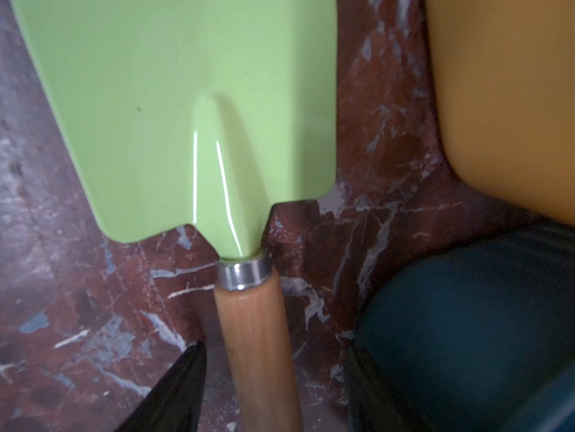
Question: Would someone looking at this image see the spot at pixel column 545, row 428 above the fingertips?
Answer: no

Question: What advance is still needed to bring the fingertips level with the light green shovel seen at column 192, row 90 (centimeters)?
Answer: 1.1

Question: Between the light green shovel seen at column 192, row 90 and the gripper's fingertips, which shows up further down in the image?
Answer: the gripper's fingertips

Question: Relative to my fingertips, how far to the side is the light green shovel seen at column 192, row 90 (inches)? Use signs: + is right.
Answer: -0.9

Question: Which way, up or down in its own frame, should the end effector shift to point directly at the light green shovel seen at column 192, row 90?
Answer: up

